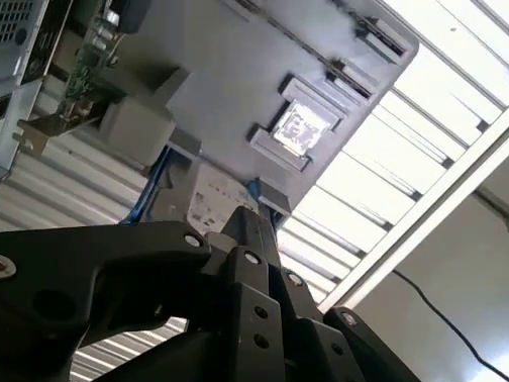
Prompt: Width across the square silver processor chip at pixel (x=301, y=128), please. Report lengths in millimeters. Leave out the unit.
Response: 36

